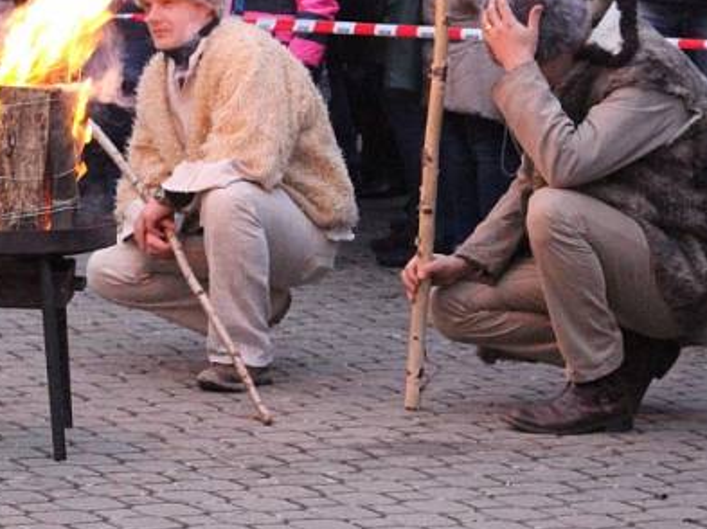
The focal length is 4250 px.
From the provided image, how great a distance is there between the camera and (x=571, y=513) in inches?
460

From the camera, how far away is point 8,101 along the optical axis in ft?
41.2

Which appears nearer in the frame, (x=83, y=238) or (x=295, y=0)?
(x=83, y=238)

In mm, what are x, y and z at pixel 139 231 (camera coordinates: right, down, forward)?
(-718, -112, 14257)

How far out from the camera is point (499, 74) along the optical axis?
1694 centimetres

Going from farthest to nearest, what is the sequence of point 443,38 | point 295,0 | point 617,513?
point 295,0, point 443,38, point 617,513

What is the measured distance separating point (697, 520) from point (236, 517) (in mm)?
1269

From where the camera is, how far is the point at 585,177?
515 inches

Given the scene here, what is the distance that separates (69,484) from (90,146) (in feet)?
25.0

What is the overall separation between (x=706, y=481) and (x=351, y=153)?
8581mm

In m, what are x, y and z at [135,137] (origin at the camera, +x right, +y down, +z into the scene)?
(-0.76, -0.44, 14.87)

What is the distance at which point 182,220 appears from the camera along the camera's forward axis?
14.4 metres

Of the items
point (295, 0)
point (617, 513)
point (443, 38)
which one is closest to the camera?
point (617, 513)

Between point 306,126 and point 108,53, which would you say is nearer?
point 306,126

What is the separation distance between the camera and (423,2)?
17.7 metres

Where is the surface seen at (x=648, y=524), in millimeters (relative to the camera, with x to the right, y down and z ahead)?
(802, 707, 11543)

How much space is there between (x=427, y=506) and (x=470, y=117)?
5782 millimetres

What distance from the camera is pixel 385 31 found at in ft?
56.9

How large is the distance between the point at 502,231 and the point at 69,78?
1506 millimetres

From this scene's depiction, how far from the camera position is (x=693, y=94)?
13271 mm

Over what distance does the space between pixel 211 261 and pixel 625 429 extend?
1.61 meters

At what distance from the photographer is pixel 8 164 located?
1251cm

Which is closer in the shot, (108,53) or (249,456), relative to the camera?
(249,456)
